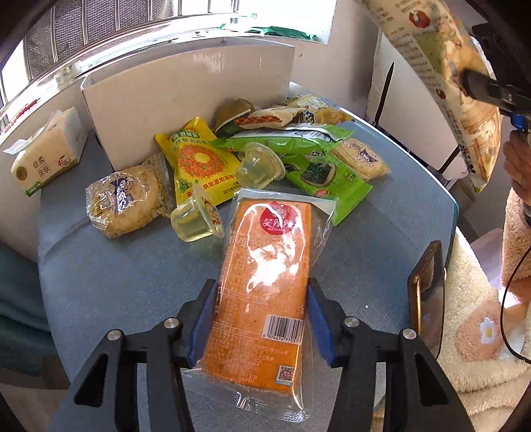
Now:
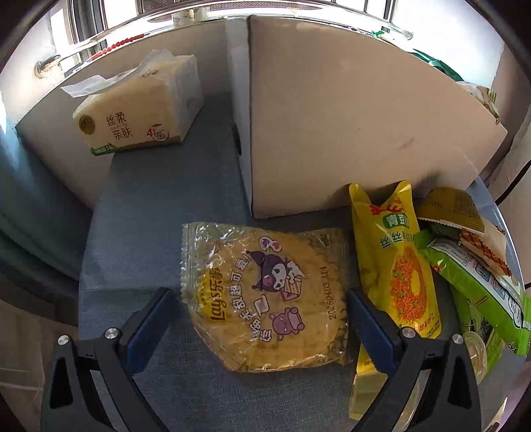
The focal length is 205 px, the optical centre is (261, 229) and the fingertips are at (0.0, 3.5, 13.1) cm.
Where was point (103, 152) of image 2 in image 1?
[34, 190]
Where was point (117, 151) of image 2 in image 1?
[42, 186]
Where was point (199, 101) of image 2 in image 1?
[83, 134]
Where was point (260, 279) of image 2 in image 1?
[115, 189]
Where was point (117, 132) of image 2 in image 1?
[41, 171]
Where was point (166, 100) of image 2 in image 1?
[64, 140]
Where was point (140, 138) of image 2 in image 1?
[55, 169]
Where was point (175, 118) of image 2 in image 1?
[71, 149]
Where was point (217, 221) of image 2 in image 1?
[99, 180]
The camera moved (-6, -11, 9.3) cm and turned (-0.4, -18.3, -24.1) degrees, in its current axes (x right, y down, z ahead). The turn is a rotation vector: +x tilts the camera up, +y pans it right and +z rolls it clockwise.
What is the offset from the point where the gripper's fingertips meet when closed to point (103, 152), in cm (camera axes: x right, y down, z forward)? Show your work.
Match in image 1: (34, 190)
Lens distortion: too large to triangulate
Depth by eye: about 17.6 cm
Right of the camera: about -18.9 cm
Down from the camera: about -9.2 cm
From the fingertips = (right, down, depth) - fingertips = (-18.9, -9.2, 17.6) - (0.0, 3.5, 13.1) = (-18.9, -12.7, 4.5) cm
Would the fingertips close on that exact spot? no
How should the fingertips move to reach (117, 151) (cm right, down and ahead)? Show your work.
Match in image 1: (42, 186)
Lens distortion: too large to triangulate
Depth by eye: about 17.9 cm
Right of the camera: about -16.6 cm
Down from the camera: about -9.0 cm
From the fingertips = (right, down, depth) - fingertips = (-16.6, -9.0, 17.9) - (0.0, 3.5, 13.1) = (-16.6, -12.5, 4.8) cm
Would the fingertips close on that exact spot? no
